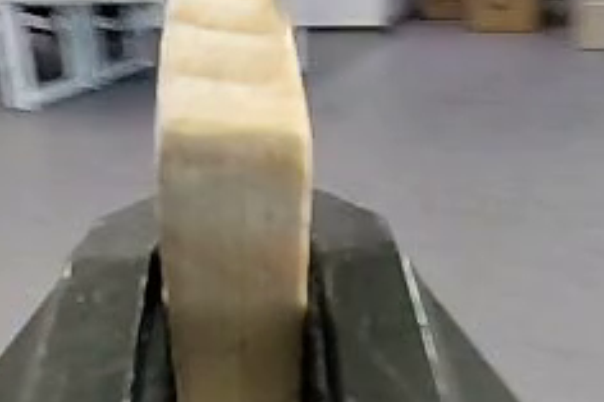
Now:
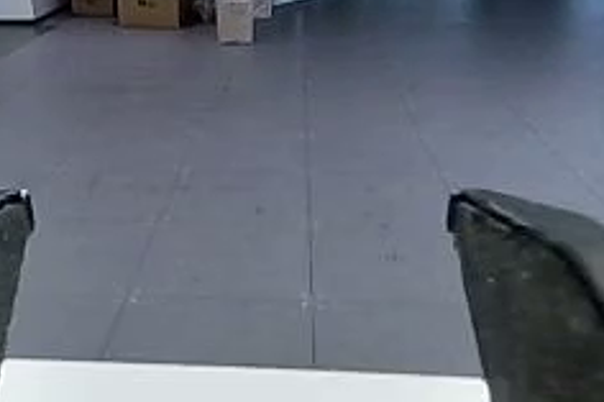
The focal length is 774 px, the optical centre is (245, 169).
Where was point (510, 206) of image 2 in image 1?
on the gripper
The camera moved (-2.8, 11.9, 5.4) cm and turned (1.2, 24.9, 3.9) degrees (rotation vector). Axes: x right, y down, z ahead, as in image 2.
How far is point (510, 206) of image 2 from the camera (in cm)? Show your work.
Match in image 1: it moves with the camera, so can't triangulate
Estimated depth ≈ 8.5 cm
